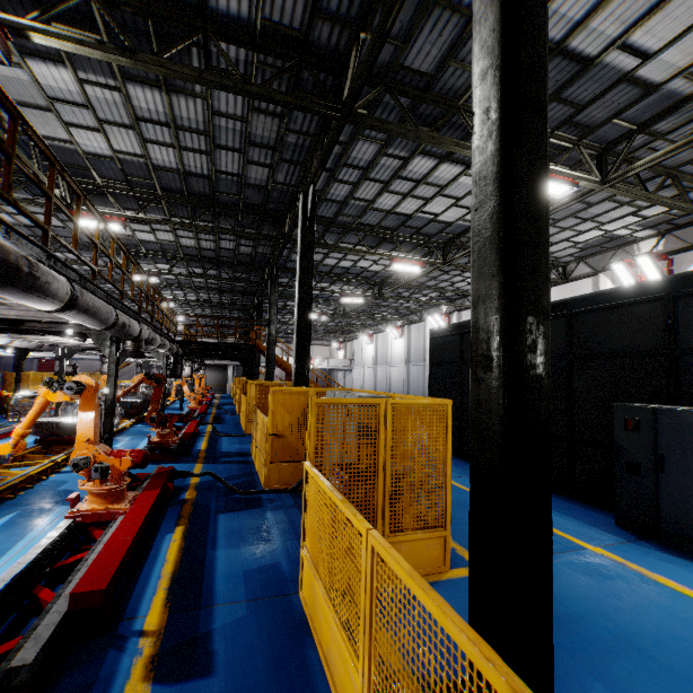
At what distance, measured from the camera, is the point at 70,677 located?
287 centimetres

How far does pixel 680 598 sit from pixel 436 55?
9.81 m

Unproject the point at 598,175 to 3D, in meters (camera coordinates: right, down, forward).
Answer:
(6.97, -4.72, 10.12)

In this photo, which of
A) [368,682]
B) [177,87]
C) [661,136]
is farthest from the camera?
[661,136]

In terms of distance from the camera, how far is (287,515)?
647 centimetres

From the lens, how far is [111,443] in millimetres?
8524

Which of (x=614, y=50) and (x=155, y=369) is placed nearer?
(x=614, y=50)

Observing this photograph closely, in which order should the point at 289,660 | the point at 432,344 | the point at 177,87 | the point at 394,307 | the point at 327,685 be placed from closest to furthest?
the point at 327,685
the point at 289,660
the point at 177,87
the point at 432,344
the point at 394,307

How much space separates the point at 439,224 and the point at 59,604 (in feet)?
52.0

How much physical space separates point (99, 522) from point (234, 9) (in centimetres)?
924

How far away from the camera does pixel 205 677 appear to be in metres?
2.92

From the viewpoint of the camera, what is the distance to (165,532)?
18.4 feet

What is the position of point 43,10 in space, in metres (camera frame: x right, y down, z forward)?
(-5.08, -5.62, 6.09)

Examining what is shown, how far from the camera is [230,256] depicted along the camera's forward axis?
20571mm

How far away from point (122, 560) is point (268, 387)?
8455mm

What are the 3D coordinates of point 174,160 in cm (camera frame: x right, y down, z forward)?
(-544, -587, 1148)

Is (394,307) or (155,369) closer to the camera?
(394,307)

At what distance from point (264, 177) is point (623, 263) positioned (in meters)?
15.3

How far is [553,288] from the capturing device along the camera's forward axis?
20442 mm

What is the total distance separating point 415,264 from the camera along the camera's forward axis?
1659 cm

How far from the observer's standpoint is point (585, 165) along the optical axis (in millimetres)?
10830

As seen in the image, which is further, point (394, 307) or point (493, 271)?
point (394, 307)

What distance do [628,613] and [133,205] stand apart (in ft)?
59.3
